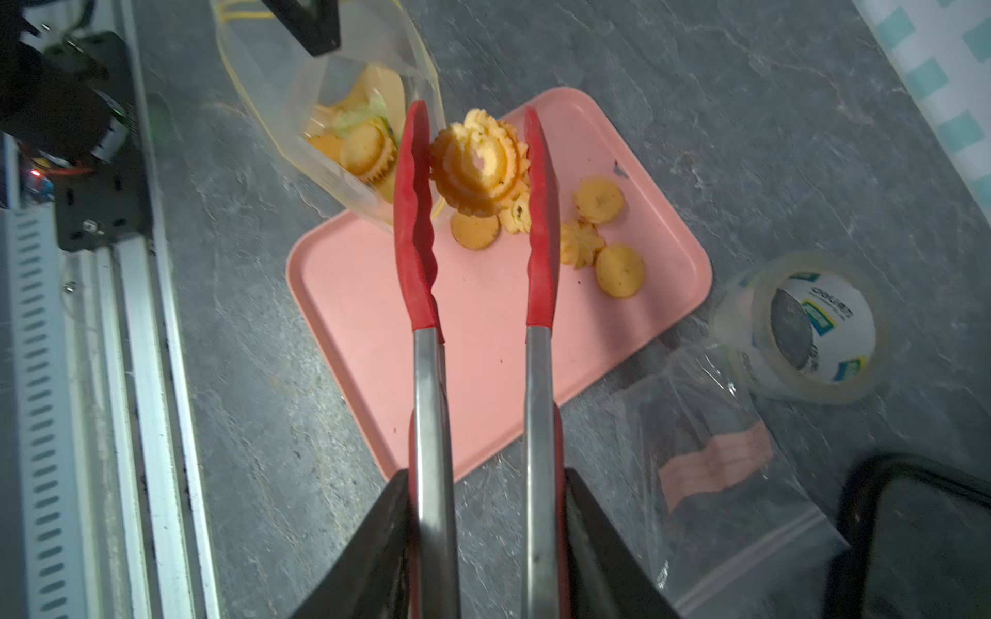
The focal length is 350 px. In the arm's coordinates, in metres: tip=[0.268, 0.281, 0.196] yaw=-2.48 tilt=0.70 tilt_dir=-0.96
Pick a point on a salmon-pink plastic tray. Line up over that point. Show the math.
Salmon-pink plastic tray: pixel (482, 343)
Where the gripper would land: (478, 426)
Error right in the picture ~ 0.002 m
Error up in the picture ~ 0.060 m
Picture right, in the arm's axes = (cos(yaw), sin(yaw)) = (cos(-2.48), sin(-2.48)) = (-0.789, -0.614)
Picture up, in the arm's axes = (-sin(yaw), cos(yaw)) = (0.614, -0.789)
Move = error right * picture right + error up * picture up = 0.002 * (-0.789, -0.614) + 0.060 * (0.614, -0.789) = (0.035, -0.049) m
Target = tip + move = (0.268, 0.281) + (0.035, -0.049) = (0.303, 0.232) m
Distance to move = sqrt(0.035**2 + (-0.049)**2) = 0.060 m
Already lined up (within 0.02 m)? 0.060 >= 0.02, so no
